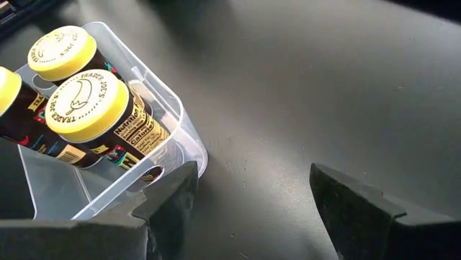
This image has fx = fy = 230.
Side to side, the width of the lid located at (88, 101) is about 5 centimeters.
